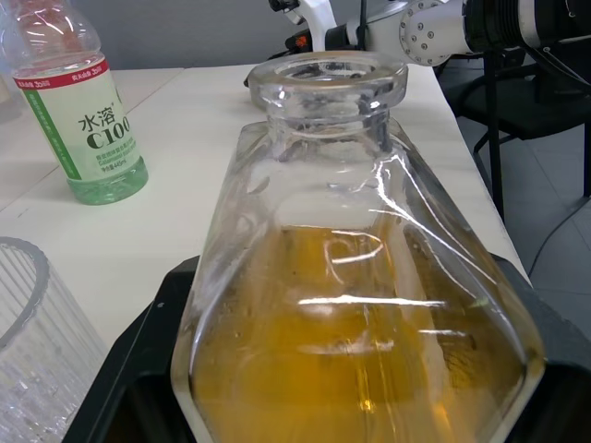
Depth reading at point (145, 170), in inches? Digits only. 12.7
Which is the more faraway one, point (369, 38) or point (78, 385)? point (369, 38)
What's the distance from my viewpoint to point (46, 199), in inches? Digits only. 12.3
